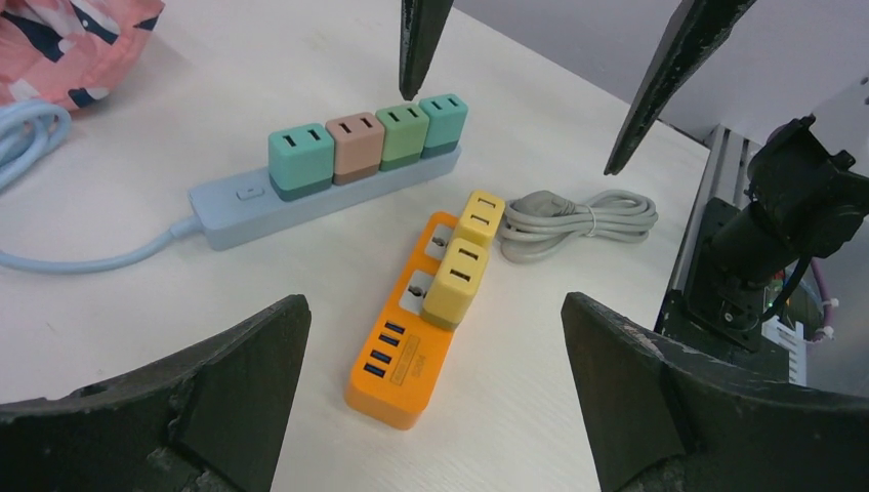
Which way should a virtual pan shift the view, right or left, so that the plug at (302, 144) drifts toward the edge?
Answer: right
Would a small pan to the left move the socket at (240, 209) closer to the edge of the picture?
Answer: no
